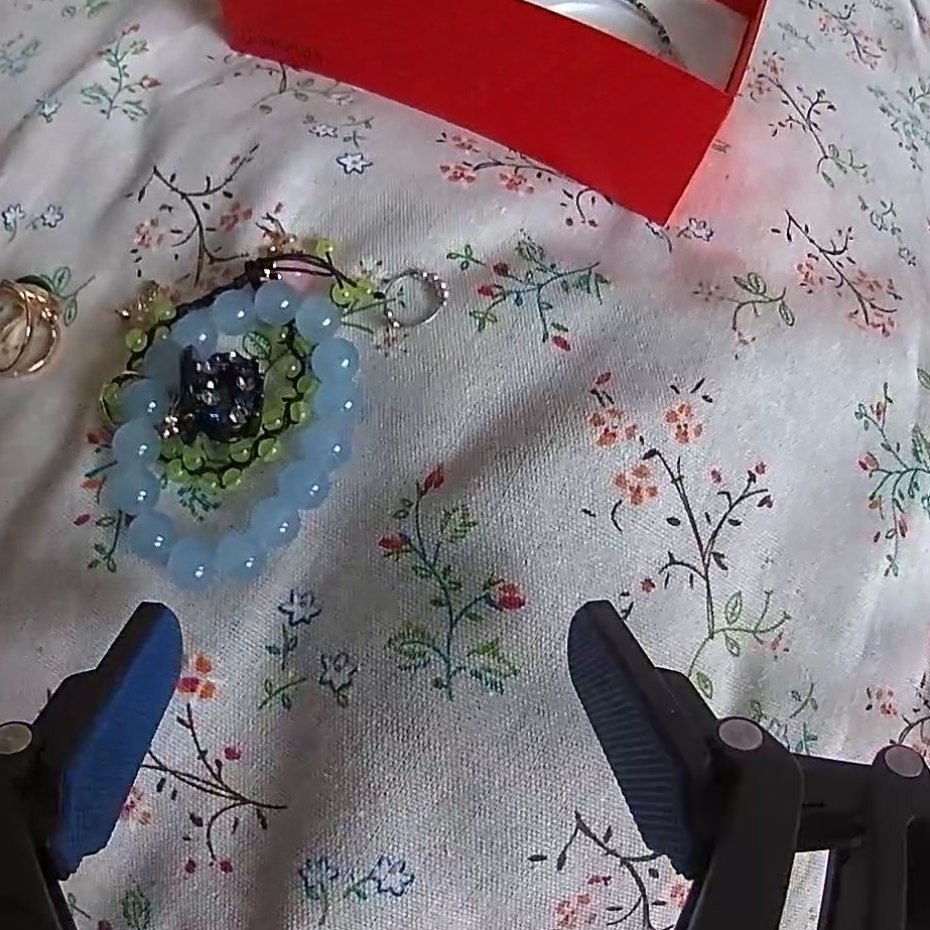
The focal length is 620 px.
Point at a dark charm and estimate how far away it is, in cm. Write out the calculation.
Location: (222, 389)
Edge pixels: (178, 395), (263, 401)
Size in the image = √((263 - 178)² + (401 - 395)²) = 85 px
True size ≈ 2.1 cm
Distance from the camera = focal length × true size / size in the image = 620 × 2.1 / 85 = 15.3 cm
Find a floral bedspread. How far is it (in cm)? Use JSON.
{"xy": [865, 429], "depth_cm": 14.3}
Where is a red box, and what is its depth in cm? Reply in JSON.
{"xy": [613, 116], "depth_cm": 15.0}
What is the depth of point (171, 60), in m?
0.199
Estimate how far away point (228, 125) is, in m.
0.182
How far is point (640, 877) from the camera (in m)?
0.105
